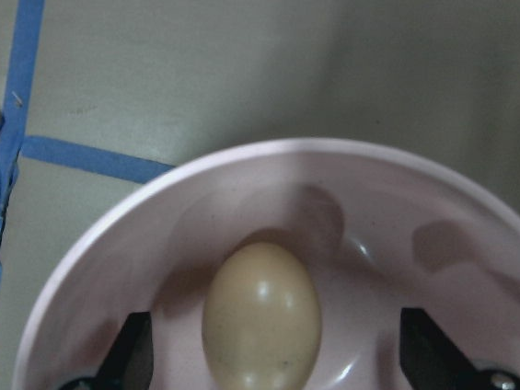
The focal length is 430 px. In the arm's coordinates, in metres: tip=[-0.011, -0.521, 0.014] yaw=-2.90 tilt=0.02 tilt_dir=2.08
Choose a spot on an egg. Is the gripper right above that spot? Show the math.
Egg: pixel (260, 312)
Where the gripper would land: (272, 323)
Offset right in the picture ≈ -0.005 m
Offset up in the picture ≈ 0.012 m
Picture right, in the arm's axes = (cos(yaw), sin(yaw)) = (cos(-2.90), sin(-2.90)) = (-0.971, -0.239)
Picture up, in the arm's axes = (-sin(yaw), cos(yaw)) = (0.239, -0.971)
Move = offset right × picture right + offset up × picture up = -0.005 × (-0.971, -0.239) + 0.012 × (0.239, -0.971) = (0.008, -0.010) m
New position = tip + move = (-0.011, -0.521) + (0.008, -0.010) = (-0.003, -0.531) m
Distance to move = √(0.008² + (-0.010)²) = 0.013 m
Lined up (within 0.02 m)? 0.013 < 0.02, so yes
